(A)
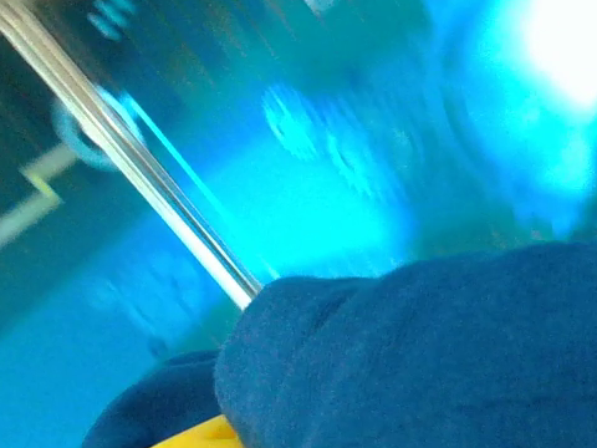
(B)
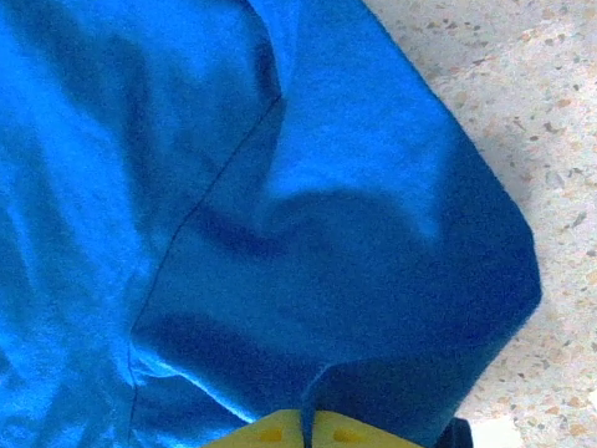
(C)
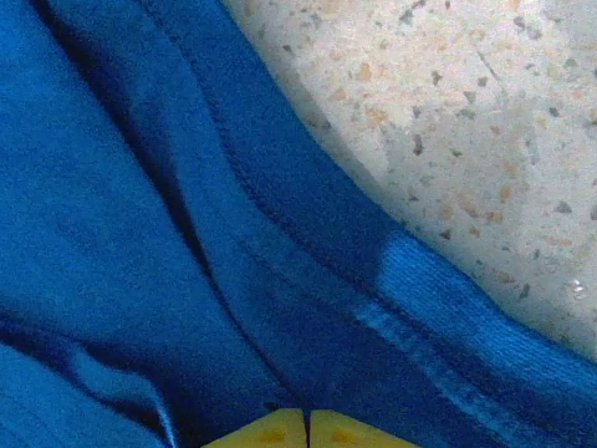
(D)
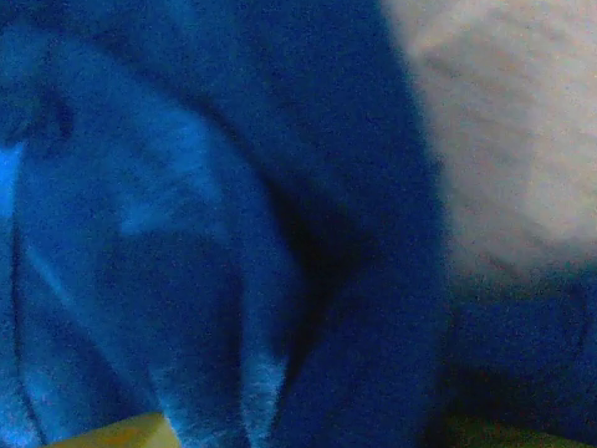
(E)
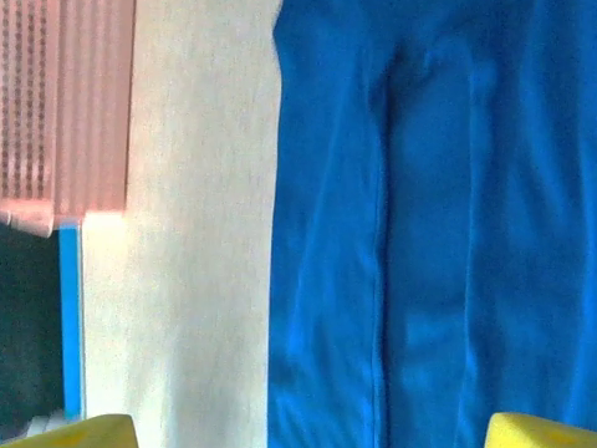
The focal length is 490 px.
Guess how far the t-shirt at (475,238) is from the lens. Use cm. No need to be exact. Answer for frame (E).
27 centimeters
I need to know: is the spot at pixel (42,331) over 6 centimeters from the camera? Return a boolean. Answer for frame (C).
true
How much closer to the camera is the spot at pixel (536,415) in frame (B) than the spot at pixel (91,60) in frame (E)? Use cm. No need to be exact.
38 centimeters
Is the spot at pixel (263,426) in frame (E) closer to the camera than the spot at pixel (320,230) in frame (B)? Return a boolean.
false
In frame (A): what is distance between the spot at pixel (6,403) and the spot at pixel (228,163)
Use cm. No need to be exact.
44 centimeters
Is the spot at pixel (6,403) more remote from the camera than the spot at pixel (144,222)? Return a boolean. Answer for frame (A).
false
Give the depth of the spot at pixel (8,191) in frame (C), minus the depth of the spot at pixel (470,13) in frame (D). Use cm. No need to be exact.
4 centimeters
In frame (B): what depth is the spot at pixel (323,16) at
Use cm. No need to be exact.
14 centimeters
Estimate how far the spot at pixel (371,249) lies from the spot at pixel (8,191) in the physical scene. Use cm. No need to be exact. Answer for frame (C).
9 centimeters
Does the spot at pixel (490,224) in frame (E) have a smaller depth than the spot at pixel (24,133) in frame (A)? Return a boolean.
true
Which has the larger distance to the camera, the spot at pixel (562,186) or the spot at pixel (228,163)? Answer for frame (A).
the spot at pixel (228,163)
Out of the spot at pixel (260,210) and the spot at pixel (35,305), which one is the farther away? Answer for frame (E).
the spot at pixel (35,305)
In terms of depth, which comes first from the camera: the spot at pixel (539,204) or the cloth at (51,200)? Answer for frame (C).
the spot at pixel (539,204)
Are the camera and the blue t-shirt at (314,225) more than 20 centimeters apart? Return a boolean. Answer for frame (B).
false
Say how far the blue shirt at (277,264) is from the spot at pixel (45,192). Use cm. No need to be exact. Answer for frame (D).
5 centimeters
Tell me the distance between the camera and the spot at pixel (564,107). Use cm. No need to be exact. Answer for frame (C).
9 centimeters
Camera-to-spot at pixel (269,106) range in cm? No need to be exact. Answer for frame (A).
57 centimeters
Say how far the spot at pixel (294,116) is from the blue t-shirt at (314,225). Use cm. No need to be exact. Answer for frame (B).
3 centimeters
